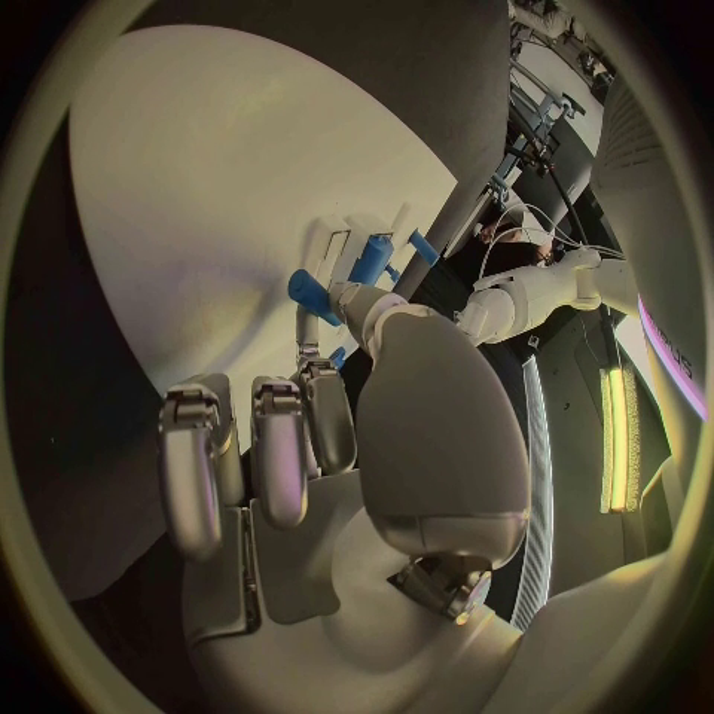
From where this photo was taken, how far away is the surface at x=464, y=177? About 27.3cm.
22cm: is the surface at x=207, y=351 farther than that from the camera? No
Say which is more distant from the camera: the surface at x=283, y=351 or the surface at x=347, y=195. The surface at x=283, y=351 is further.
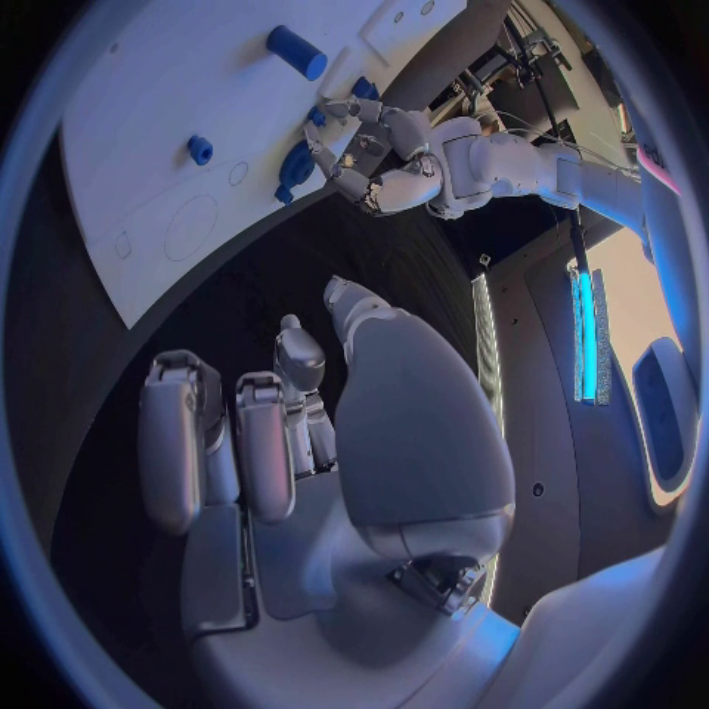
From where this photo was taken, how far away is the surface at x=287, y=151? About 19.8cm.
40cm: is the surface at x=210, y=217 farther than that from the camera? No
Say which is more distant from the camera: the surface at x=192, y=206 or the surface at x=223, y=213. The surface at x=223, y=213 is further.
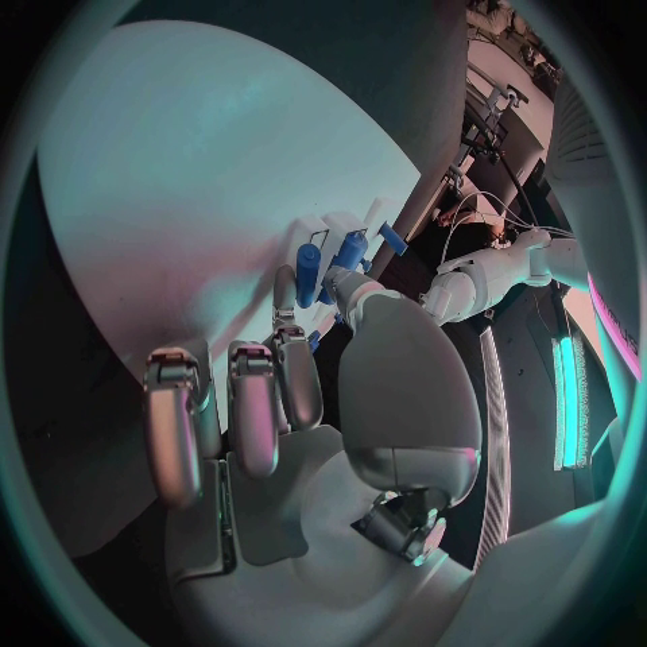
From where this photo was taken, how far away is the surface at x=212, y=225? About 6.3cm.
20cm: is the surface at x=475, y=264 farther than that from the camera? Yes
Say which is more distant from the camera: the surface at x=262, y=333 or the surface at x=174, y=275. The surface at x=262, y=333 is further.
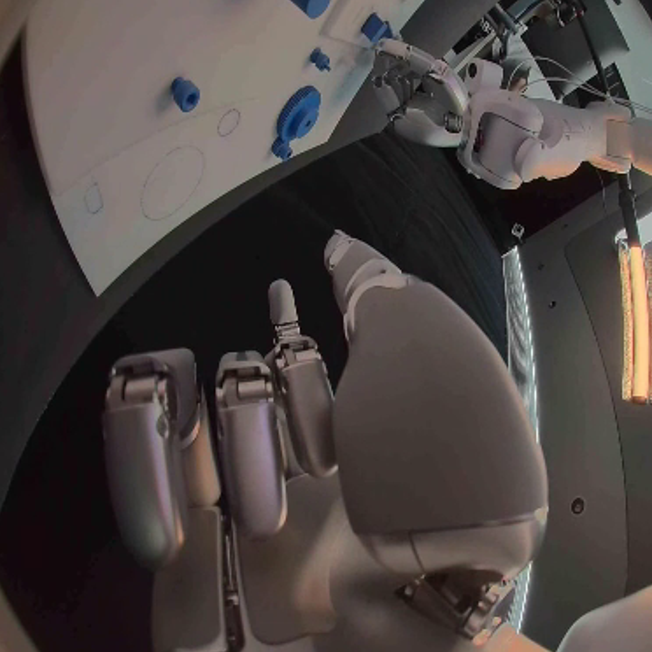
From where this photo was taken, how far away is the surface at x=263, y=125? About 22.3cm.
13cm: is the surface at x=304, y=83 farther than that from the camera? Yes
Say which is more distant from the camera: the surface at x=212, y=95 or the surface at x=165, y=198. The surface at x=165, y=198 is further.
